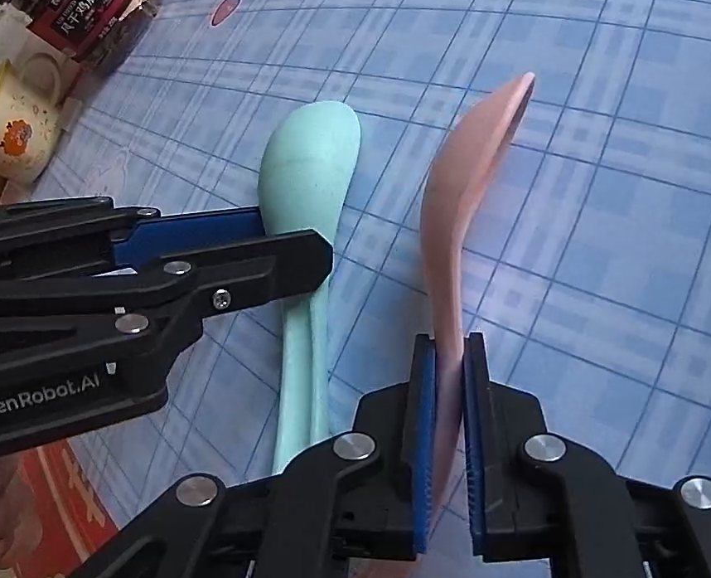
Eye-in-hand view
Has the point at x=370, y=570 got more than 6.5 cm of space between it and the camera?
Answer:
yes
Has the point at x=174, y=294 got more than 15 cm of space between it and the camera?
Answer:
no
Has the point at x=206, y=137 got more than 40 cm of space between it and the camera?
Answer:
no
